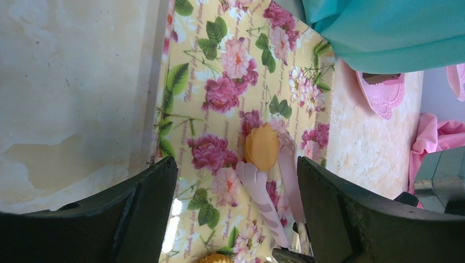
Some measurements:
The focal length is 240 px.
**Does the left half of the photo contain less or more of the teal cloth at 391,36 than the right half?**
less

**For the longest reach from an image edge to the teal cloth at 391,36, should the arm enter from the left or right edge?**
left

